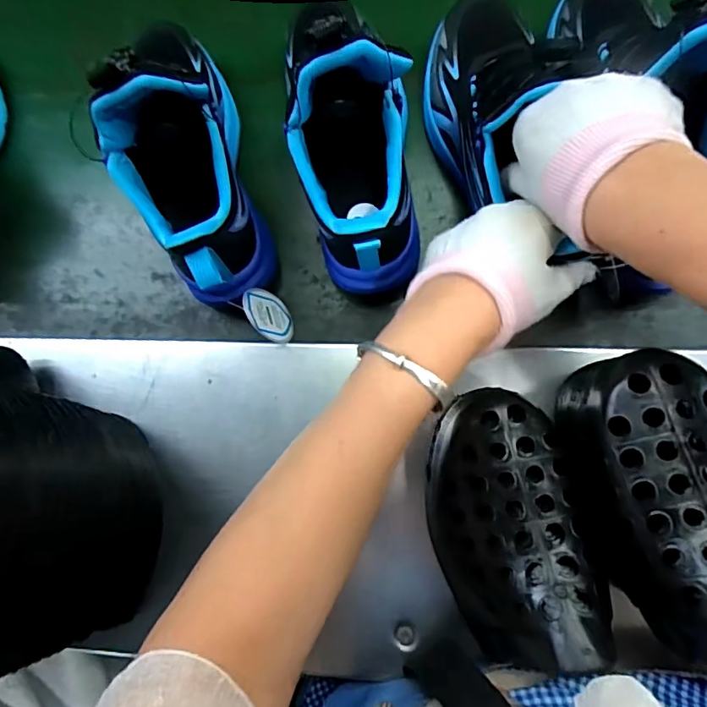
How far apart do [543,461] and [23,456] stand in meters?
0.28

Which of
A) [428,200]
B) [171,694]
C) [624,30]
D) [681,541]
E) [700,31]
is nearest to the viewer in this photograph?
[171,694]

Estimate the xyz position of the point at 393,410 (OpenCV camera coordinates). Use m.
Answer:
(0.020, 0.028, 0.251)

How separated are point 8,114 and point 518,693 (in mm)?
620

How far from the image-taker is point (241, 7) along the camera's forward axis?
1.694 ft

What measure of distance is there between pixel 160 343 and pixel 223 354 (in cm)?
5.7

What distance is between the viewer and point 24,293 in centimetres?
46.7

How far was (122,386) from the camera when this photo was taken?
412 mm

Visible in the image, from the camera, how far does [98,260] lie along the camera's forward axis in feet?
1.48

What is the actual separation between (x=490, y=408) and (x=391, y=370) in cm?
7.4

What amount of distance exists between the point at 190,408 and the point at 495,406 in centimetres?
24.0

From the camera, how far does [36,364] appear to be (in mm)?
424

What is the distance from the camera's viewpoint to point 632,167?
23.9 cm

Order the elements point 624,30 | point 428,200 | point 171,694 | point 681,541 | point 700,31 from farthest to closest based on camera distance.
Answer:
1. point 428,200
2. point 624,30
3. point 700,31
4. point 681,541
5. point 171,694

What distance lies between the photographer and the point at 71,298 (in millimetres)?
450

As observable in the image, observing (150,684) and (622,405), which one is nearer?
(150,684)

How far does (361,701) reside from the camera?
0.36m

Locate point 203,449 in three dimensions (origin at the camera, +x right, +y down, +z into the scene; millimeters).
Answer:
(-118, 75, 404)

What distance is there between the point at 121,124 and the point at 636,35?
0.34 m

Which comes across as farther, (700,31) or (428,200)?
(428,200)

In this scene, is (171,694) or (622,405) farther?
(622,405)

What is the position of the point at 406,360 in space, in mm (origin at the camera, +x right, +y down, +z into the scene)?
(26, 4, 255)
